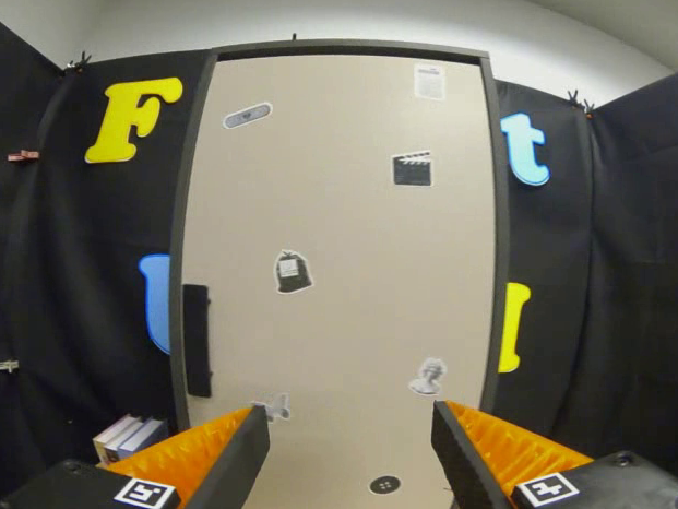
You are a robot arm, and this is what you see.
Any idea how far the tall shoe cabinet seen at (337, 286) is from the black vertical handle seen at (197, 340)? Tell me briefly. approx 16.6 centimetres
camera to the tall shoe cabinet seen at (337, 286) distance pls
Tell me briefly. Roughly 35.7 centimetres.
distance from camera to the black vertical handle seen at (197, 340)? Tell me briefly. Around 35.3 centimetres.
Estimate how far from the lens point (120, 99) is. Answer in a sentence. It's roughly 80.6 centimetres from the lens.
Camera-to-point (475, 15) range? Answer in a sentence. I'd estimate 101.9 centimetres.
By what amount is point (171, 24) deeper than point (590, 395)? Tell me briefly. Looks like 12.4 centimetres.
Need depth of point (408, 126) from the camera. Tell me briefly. Somewhere near 36.0 centimetres.
